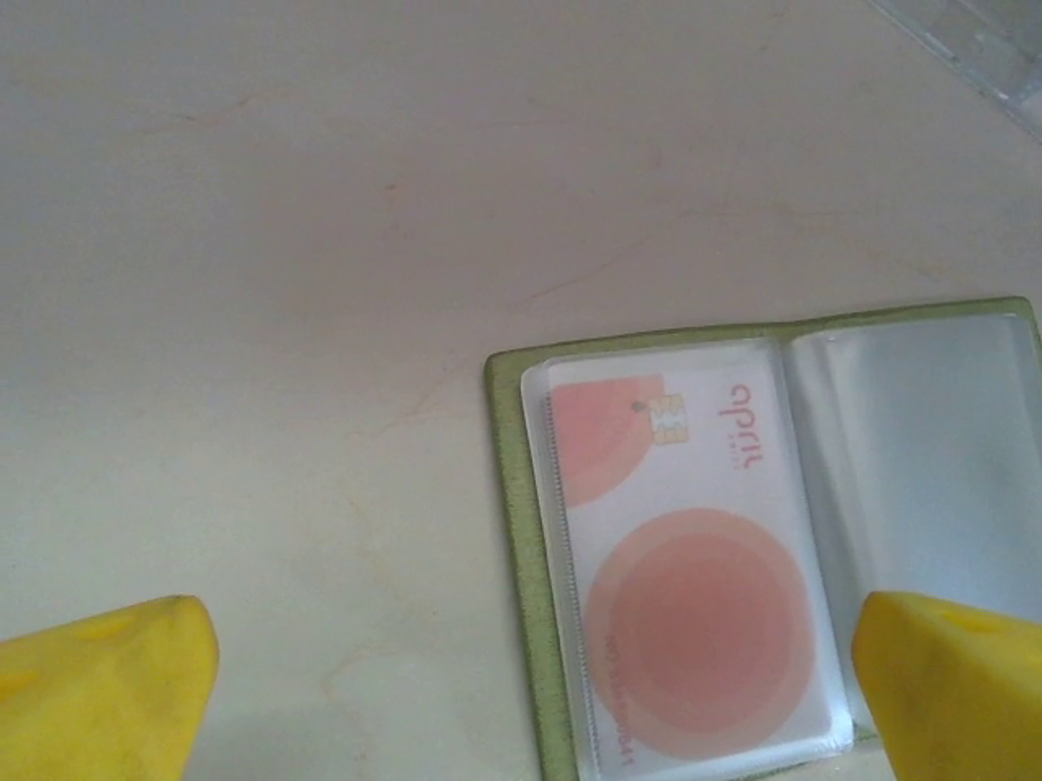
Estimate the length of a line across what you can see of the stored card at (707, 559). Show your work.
Real span ≈ 6.4 cm
Edges: (555, 583), (813, 543)
Span in pixels = √((813 − 555)² + (583 − 543)²) = 261 px
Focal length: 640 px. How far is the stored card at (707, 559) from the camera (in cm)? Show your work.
Depth = focal length × real span / span in pixels = 640 × 6.4 / 261 = 15.7 cm
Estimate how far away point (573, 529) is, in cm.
14.5
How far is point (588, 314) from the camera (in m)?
0.165
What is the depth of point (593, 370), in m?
0.152
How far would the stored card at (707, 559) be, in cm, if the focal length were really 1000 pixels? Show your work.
Depth = focal length × real span / span in pixels = 1000 × 6.4 / 261 = 24.5 cm
